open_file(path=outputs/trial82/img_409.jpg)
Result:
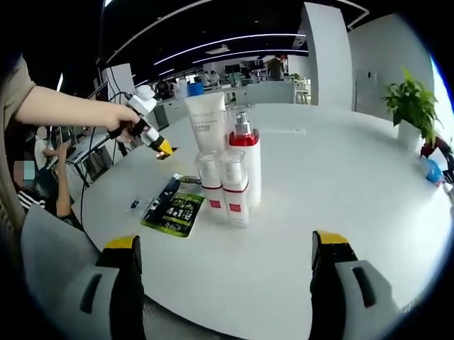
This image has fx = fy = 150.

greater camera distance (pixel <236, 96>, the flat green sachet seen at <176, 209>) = pixel <236, 96>
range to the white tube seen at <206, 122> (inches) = 7.7
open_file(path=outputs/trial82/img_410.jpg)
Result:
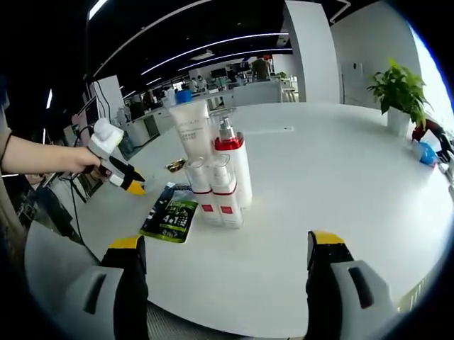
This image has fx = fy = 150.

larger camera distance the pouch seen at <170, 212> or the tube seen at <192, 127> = pouch
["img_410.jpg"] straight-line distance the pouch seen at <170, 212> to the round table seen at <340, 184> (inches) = 13.9
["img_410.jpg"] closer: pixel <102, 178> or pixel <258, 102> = pixel <102, 178>
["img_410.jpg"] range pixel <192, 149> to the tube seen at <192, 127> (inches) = 1.3
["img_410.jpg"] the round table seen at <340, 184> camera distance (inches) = 9.4
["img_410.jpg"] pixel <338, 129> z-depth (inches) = 17.7
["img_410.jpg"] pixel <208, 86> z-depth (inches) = 190.9
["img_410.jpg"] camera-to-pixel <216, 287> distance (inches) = 5.8
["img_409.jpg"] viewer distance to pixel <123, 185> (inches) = 14.6
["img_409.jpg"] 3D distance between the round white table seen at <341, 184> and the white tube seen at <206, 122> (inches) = 11.5
